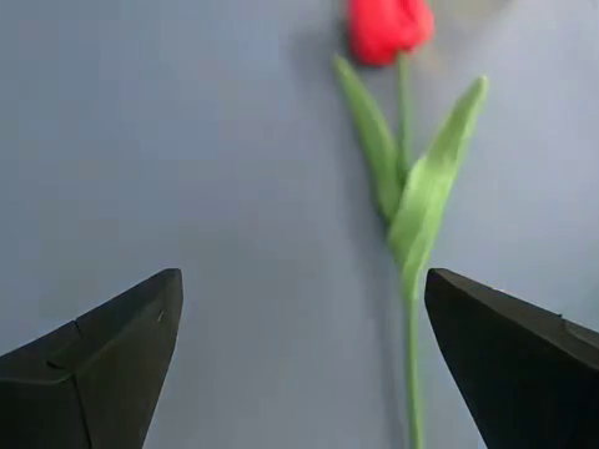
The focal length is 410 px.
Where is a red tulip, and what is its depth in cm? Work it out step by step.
Position in the image: (391, 26)
Endpoints: (350, 33), (432, 33)
Span in pixels = 432 - 350 = 82 px
True span ≈ 3.8 cm
Depth = focal length × true span / span in pixels = 410 × 3.8 / 82 = 19.0 cm
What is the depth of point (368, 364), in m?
0.171
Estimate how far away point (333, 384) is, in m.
0.165
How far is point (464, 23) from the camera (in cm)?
23.7
